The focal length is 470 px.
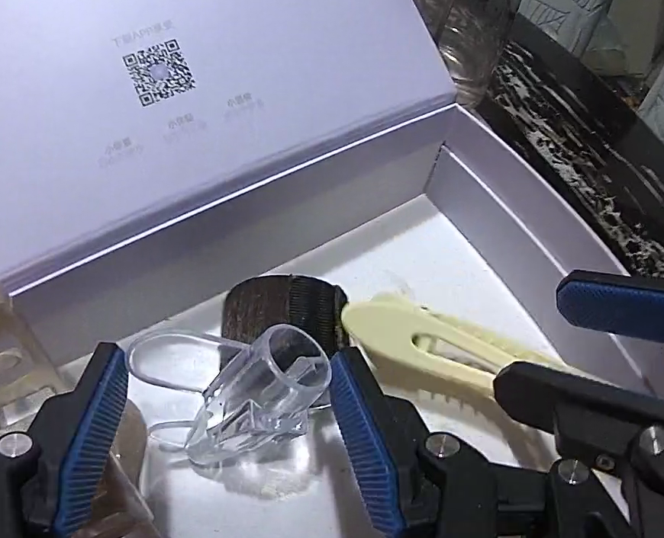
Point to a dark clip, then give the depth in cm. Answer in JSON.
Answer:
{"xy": [280, 311], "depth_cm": 14.2}

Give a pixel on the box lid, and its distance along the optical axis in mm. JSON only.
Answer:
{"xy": [104, 21], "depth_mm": 122}

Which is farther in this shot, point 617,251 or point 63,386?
point 617,251

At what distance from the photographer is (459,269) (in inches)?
8.06

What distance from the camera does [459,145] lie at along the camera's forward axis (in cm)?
19.1

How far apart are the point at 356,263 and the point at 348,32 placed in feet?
0.307

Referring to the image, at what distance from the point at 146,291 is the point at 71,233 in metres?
0.037

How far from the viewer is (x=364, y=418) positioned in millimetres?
95

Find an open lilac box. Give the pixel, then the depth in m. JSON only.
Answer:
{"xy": [524, 242], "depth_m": 0.183}

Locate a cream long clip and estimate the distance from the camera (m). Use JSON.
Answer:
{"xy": [425, 341], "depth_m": 0.155}

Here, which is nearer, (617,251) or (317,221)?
(317,221)

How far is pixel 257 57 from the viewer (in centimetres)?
14.4

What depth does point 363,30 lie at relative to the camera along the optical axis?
0.528 ft

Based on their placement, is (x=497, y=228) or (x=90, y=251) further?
(x=497, y=228)

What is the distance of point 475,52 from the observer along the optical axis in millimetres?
240

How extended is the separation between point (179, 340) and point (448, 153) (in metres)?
0.136

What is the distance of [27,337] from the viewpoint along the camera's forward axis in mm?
96

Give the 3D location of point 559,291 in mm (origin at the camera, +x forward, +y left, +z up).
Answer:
(141, -75, -8)

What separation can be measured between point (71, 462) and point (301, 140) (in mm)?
119

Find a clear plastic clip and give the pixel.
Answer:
(261, 398)

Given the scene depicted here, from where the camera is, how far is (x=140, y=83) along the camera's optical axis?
0.420ft

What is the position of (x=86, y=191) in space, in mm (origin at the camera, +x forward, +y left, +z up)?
(123, 72, 23)
